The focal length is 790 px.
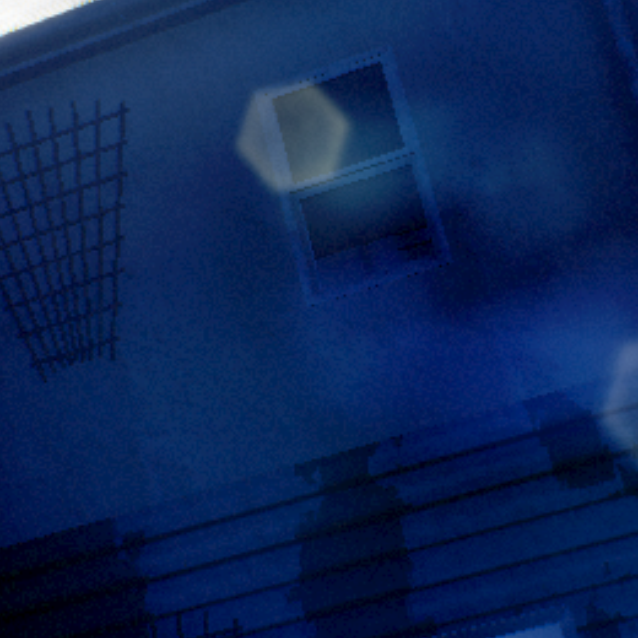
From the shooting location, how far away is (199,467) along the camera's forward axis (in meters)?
5.60

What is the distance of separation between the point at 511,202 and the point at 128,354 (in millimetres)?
2857

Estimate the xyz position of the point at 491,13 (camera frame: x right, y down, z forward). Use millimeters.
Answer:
(1172, -2077, 5052)

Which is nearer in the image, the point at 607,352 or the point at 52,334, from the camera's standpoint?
the point at 607,352

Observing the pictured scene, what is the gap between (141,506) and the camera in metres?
5.73

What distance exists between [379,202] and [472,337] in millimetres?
10358

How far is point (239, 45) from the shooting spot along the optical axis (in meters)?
5.67

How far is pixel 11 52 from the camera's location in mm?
5812

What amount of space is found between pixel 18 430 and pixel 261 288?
6.66 feet

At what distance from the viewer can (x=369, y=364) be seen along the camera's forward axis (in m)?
5.23

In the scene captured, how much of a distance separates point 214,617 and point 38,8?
552 cm

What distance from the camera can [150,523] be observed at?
224 inches

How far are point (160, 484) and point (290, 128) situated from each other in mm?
9520

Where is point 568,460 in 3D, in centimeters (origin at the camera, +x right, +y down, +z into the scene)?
(156, 87, 478)

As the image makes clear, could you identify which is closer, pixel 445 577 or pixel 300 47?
pixel 445 577

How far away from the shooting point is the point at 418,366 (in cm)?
512

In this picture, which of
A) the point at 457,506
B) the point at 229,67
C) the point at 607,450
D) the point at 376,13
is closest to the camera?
the point at 607,450

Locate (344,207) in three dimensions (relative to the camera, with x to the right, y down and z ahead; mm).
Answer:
(558, -2195, 15219)

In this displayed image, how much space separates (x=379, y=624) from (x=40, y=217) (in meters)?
3.72

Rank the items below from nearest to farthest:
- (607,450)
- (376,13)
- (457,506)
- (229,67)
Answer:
1. (607,450)
2. (457,506)
3. (376,13)
4. (229,67)

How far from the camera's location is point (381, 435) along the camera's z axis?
5185 millimetres

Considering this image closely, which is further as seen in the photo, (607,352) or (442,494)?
(442,494)

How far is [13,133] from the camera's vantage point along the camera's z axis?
6.22 meters
